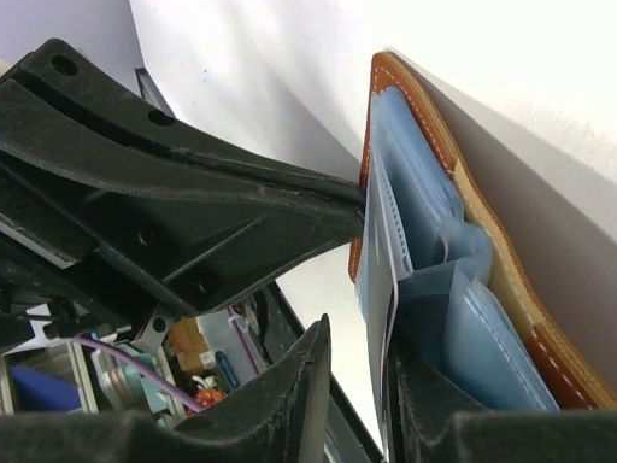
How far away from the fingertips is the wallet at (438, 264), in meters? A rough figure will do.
0.04
